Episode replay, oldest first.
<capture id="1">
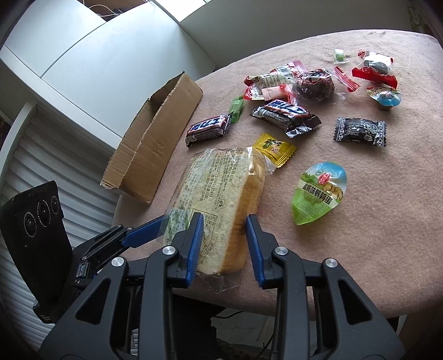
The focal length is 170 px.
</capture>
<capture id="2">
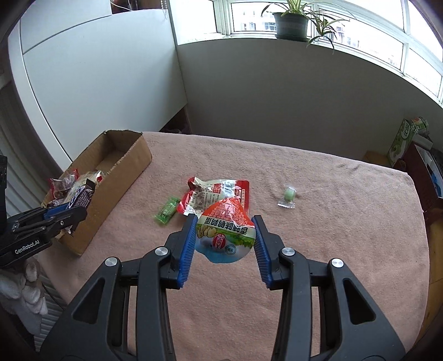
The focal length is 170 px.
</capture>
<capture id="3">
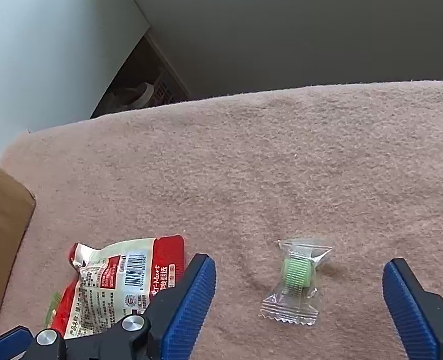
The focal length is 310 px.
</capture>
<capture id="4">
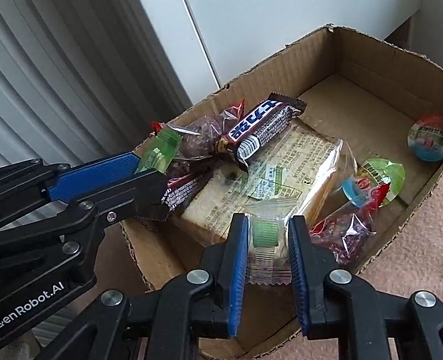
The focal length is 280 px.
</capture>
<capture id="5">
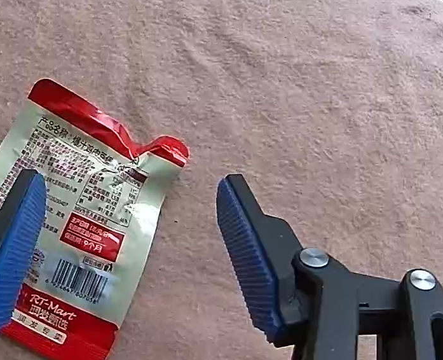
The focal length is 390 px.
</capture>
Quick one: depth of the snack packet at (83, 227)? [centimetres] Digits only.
14.1
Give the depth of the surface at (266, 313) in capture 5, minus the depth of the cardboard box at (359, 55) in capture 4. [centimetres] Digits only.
-14.6
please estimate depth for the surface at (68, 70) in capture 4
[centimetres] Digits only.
30.5
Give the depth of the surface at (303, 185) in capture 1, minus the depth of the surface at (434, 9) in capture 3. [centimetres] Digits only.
-31.9
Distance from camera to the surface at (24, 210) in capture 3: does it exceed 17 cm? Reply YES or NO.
YES
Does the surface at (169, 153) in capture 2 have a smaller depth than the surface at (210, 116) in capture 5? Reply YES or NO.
NO
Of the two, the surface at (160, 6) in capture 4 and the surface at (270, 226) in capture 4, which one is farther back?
surface at (160, 6) in capture 4
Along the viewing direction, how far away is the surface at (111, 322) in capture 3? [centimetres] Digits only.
16.5
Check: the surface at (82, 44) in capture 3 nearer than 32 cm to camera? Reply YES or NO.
NO
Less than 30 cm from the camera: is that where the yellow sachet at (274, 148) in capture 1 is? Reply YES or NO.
YES
